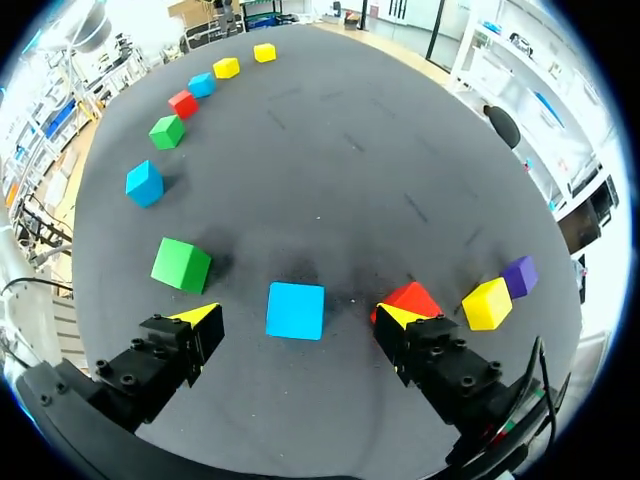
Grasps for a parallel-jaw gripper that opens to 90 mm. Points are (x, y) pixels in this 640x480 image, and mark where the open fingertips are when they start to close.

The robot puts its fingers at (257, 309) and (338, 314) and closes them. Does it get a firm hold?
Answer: Yes

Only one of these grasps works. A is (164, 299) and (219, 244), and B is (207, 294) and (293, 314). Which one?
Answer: A

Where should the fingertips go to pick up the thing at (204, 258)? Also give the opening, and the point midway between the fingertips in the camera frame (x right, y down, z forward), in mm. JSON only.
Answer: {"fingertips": [[169, 294], [210, 245]], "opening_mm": 51, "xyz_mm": [-87, 27, 137]}

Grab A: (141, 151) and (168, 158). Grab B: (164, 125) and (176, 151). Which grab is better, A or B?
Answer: B

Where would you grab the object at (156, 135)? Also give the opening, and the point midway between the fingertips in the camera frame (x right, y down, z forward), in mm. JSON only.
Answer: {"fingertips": [[146, 147], [193, 130]], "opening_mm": 75, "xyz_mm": [-168, -114, 196]}

